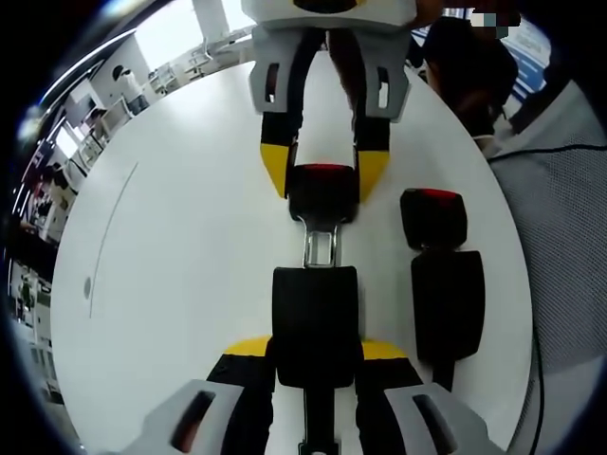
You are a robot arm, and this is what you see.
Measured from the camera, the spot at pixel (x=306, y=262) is 14 centimeters away.
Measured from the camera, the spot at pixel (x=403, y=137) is 19 centimeters away.
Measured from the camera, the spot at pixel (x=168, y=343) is 13 centimeters away.
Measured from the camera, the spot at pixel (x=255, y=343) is 9 centimeters away.
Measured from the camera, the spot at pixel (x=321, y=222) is 15 centimeters away.
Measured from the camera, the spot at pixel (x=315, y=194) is 14 centimeters away.
